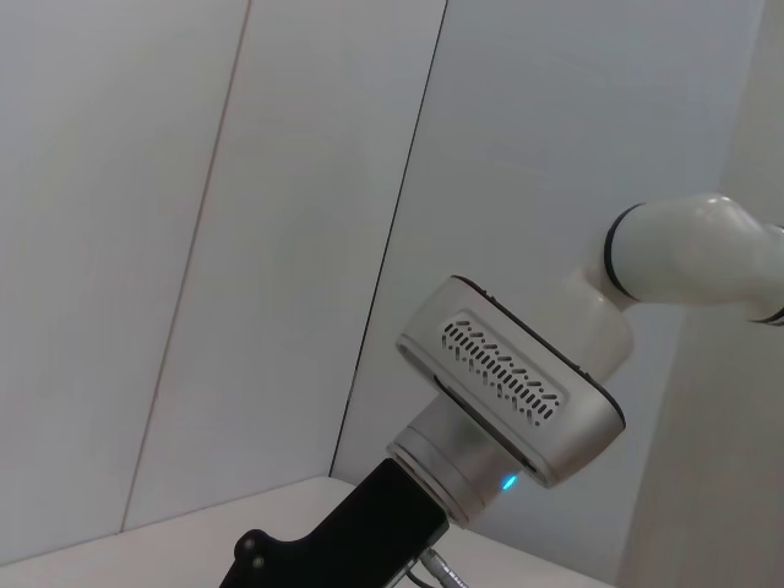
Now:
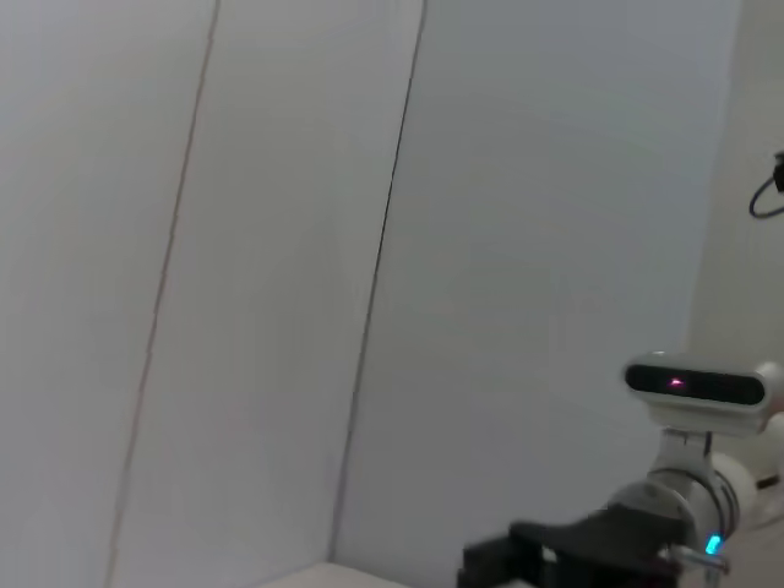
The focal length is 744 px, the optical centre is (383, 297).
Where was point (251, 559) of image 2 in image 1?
[261, 472]
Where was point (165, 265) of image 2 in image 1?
[201, 198]
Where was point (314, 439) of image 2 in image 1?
[324, 367]
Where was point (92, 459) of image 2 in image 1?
[128, 373]
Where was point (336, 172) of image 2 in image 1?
[363, 114]
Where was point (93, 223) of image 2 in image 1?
[139, 155]
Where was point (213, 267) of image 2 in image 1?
[244, 202]
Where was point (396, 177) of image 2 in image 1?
[419, 121]
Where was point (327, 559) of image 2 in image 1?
[328, 473]
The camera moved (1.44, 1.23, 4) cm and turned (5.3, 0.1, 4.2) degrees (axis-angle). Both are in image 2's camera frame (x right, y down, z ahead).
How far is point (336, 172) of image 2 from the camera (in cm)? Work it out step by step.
Same point in image 1: (363, 114)
Lens distortion: small
Corrected for the turn = (363, 114) rotated by (-5.3, -0.1, -4.2) degrees = (351, 187)
Disparity in x = 351 - 336 = 15 px
Pixels from centre = 351 - 383 = -32 px
Depth = (focal length * move right - pixels from centre * move ahead) / disparity = (744 * 1.44 - (-32) * 4) / 15 = (1071.36 - (-128)) / 15 = 1199.36 / 15 = 80.0 cm
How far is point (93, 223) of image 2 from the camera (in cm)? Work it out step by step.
Same point in image 1: (139, 155)
Lens distortion: small
Corrected for the turn = (139, 155) rotated by (-5.3, -0.1, -4.2) degrees = (133, 243)
Disparity in x = 133 - 93 = 40 px
Pixels from centre = 133 - 383 = -250 px
Depth = (focal length * move right - pixels from centre * move ahead) / disparity = (744 * 1.44 - (-250) * 4) / 40 = (1071.36 - (-1000)) / 40 = 2071.36 / 40 = 51.8 cm
